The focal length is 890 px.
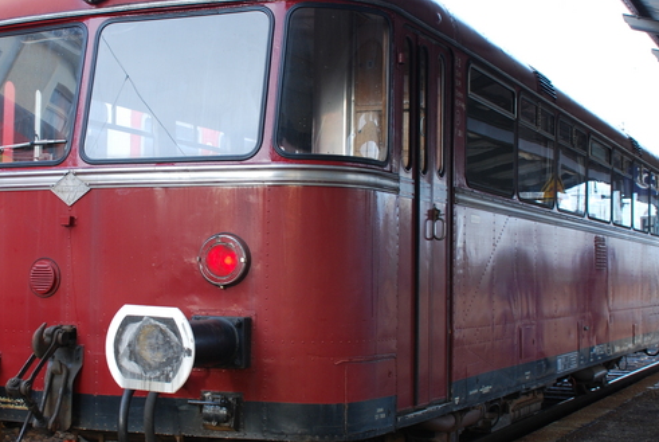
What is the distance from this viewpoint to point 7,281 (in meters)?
4.37

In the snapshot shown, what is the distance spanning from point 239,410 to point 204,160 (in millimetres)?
1151

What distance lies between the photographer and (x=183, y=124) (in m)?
4.18

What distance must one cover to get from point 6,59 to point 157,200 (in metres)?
1.27

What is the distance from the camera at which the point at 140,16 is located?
14.0ft

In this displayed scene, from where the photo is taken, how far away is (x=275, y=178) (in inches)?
158

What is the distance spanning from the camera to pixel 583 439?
21.5ft

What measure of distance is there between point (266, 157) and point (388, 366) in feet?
3.96

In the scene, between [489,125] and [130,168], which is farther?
[489,125]

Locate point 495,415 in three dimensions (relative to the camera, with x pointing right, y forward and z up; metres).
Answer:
(1.15, 6.29, -1.35)

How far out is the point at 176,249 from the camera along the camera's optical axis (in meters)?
4.09

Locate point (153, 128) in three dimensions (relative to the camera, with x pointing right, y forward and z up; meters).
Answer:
(-0.85, 4.21, 0.45)

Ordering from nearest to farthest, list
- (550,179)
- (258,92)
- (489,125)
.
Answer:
(258,92)
(489,125)
(550,179)

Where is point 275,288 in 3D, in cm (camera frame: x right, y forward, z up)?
(-24, 399, -30)

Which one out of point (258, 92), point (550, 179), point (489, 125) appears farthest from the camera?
point (550, 179)

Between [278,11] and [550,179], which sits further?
[550,179]

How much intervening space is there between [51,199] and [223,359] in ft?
4.02

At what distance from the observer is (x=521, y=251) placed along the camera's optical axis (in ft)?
20.6

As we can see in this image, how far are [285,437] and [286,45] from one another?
178 cm

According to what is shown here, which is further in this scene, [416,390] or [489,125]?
[489,125]

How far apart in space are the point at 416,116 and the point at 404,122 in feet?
0.57

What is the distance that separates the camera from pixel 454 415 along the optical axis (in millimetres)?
5379

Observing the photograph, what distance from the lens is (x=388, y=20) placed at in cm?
437
